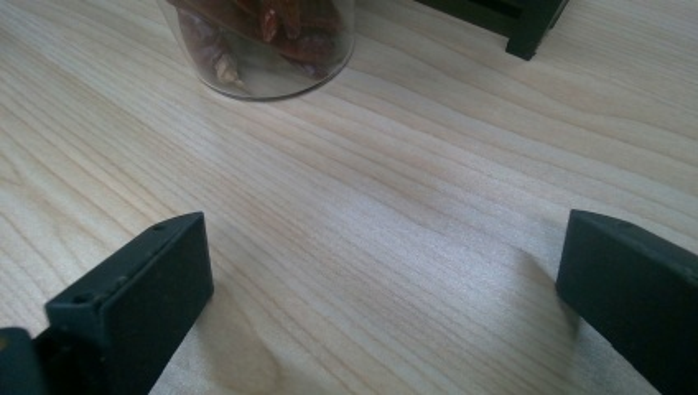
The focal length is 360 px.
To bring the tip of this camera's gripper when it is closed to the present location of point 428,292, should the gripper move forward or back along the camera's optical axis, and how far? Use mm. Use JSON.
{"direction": "back", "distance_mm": 17}

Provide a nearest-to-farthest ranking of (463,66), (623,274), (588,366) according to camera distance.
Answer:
(623,274) < (588,366) < (463,66)

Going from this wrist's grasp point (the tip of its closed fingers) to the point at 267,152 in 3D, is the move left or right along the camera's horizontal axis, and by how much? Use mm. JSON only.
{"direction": "left", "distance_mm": 35}

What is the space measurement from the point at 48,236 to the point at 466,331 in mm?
120

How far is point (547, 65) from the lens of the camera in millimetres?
133

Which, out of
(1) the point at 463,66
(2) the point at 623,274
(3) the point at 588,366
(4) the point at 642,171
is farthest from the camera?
(1) the point at 463,66

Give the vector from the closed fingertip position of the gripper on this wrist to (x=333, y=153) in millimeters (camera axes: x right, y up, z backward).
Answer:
(-14, 21, -3)

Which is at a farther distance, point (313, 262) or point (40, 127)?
point (40, 127)

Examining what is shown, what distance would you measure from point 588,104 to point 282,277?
11.8cm

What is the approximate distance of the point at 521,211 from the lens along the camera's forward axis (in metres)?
0.106

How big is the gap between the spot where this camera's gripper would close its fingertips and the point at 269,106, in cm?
5.4

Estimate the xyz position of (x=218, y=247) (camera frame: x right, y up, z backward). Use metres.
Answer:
(-0.037, -0.014, -0.101)

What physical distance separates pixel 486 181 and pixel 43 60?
0.550 ft

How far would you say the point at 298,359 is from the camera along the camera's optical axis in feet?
0.288

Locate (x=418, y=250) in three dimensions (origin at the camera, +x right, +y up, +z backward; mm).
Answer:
(20, -15, -100)

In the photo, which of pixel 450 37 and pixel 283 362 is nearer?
pixel 283 362

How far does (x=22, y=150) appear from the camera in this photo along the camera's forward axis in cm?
11.6

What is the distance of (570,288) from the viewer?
0.270 ft

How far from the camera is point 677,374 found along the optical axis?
58 millimetres

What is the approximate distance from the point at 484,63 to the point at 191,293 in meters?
0.124

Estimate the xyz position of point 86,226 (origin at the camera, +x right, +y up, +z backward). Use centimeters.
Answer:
(-7.7, -0.9, -10.4)

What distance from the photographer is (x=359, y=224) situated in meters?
0.104

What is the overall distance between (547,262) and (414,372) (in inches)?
1.88

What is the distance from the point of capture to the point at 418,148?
0.116 meters

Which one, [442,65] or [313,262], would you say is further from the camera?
[442,65]

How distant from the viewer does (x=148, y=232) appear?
2.86 inches

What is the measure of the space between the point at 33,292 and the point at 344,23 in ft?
0.397
